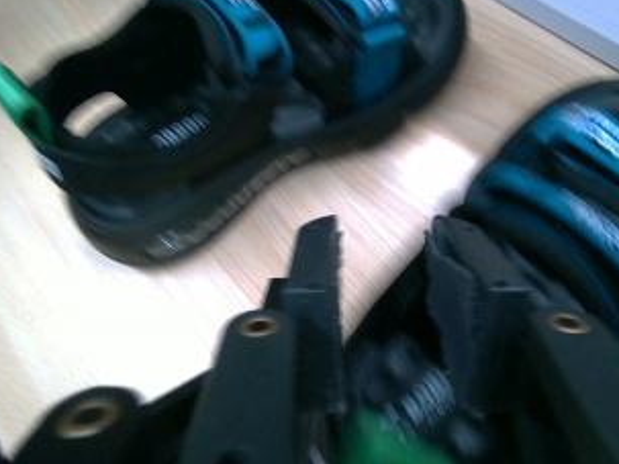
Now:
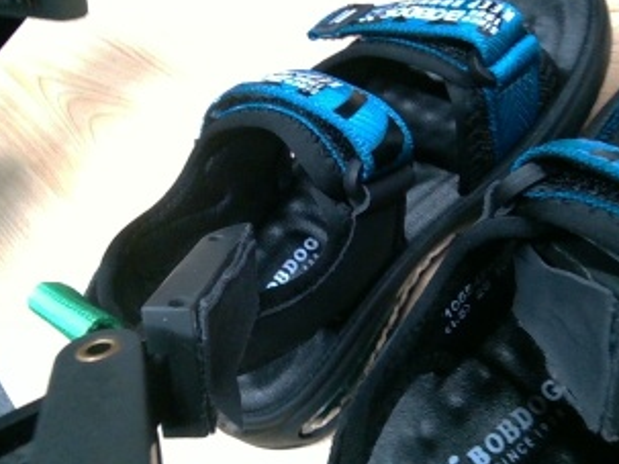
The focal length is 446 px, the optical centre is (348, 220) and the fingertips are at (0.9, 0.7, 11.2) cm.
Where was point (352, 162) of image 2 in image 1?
[243, 61]
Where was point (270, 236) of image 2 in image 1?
[173, 103]
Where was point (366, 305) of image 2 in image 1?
[223, 172]
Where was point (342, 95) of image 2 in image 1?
[251, 12]
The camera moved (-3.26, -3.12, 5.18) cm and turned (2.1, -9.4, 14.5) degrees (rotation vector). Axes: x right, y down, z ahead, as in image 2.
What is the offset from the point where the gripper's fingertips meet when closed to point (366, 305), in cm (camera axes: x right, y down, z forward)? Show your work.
Same point in image 1: (223, 172)
Lens distortion: small
With the camera's turn undone = (223, 172) rotated by (-2.1, 9.4, -14.5) degrees = (293, 212)
Disparity in y = 212 - 305 = -93 px
Pixels from centre = 212 - 220 = -8 px
Depth = (focal length × move down - pixels from centre × move ahead) / disparity = (446 × (-3.12) - (-8) × 5.18) / (-93) = (-1391.52 - (-41.44)) / (-93) = -1350.08 / (-93) = 14.5 cm
Right of the camera = (x - centre x) × depth / focal length = (366 - 348) × 14.5 / 446 = 0.6 cm
Down from the camera = (y - centre y) × depth / focal length = (305 - 220) × 14.5 / 446 = 2.8 cm
From the fingertips = (right, down, depth) - fingertips = (0.6, 2.8, 14.5) - (0.9, 0.7, 11.2) = (-0.3, 2.1, 3.3) cm
Between the fingers? no
